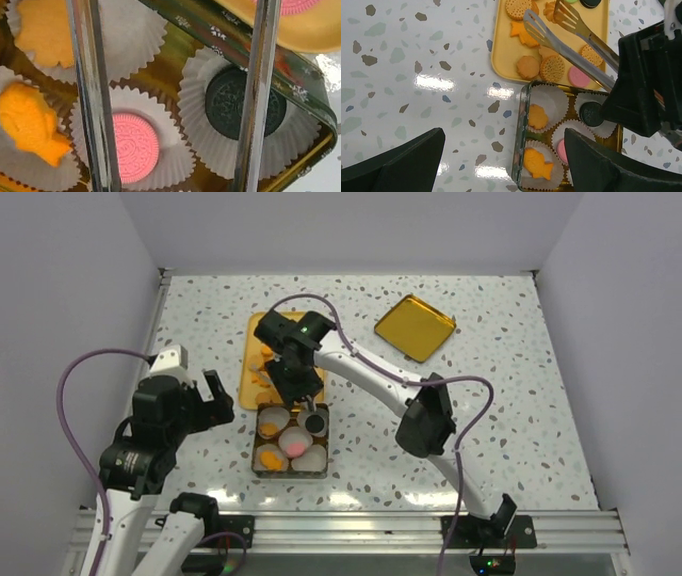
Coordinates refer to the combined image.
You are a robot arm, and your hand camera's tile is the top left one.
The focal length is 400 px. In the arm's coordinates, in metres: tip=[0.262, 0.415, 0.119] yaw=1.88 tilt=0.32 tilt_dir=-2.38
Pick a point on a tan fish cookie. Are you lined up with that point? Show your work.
Tan fish cookie: at (45, 24)
Where the gripper would land: (197, 85)
Gap right in the image ~ -0.080 m
Gap up in the image ~ 0.033 m
Image right, in the arm's axes = (cos(yaw), sin(yaw)) = (cos(1.88), sin(1.88)) = (-0.304, 0.953)
Image up, in the arm's axes = (-sin(yaw), cos(yaw)) = (-0.953, -0.304)
Move = gap right * image right + gap up * image up = -0.080 * (-0.304, 0.953) + 0.033 * (-0.953, -0.304) = (-0.007, -0.086) m
Goal = tip + move = (0.262, 0.415) + (-0.007, -0.086) = (0.255, 0.329) m
Distance to move = sqrt((-0.007)**2 + (-0.086)**2) = 0.086 m
Lined up (within 0.02 m)? 0.086 >= 0.02, so no
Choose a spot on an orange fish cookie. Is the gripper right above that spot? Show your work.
Orange fish cookie: at (30, 123)
Where the gripper would land: (197, 85)
Gap right in the image ~ -0.105 m
Gap up in the image ~ -0.033 m
Image right, in the arm's axes = (cos(yaw), sin(yaw)) = (cos(1.88), sin(1.88)) = (-0.304, 0.953)
Image up, in the arm's axes = (-sin(yaw), cos(yaw)) = (-0.953, -0.304)
Move = gap right * image right + gap up * image up = -0.105 * (-0.304, 0.953) + (-0.033) * (-0.953, -0.304) = (0.063, -0.090) m
Goal = tip + move = (0.262, 0.415) + (0.063, -0.090) = (0.325, 0.325) m
Distance to move = sqrt(0.063**2 + (-0.090)**2) = 0.110 m
Lined up (within 0.02 m)? 0.110 >= 0.02, so no
